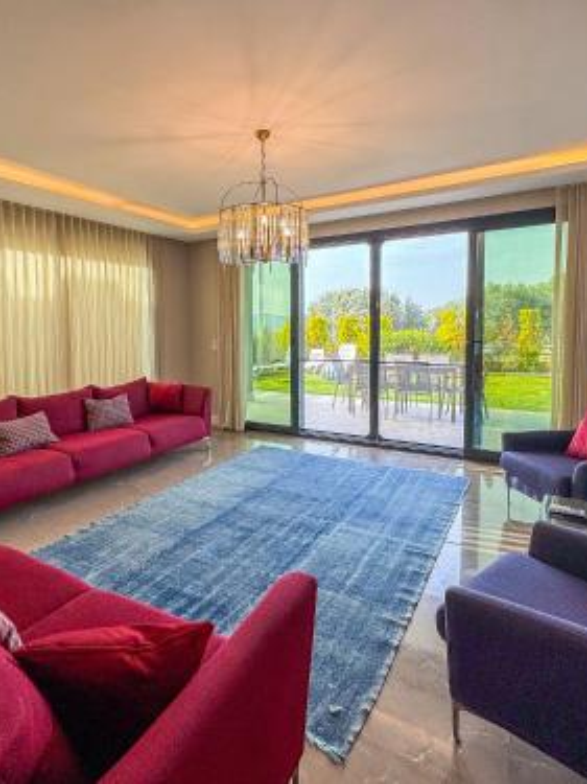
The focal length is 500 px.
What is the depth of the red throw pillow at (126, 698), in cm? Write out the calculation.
Endpoints: (55, 716), (211, 623)
True size ~ 32.8 cm
Size in the image = sqrt((211 - 55)**2 + (716 - 623)**2) = 182 px
Distance = focal length * true size / size in the image = 500 * 32.8 / 182 = 90.1 cm
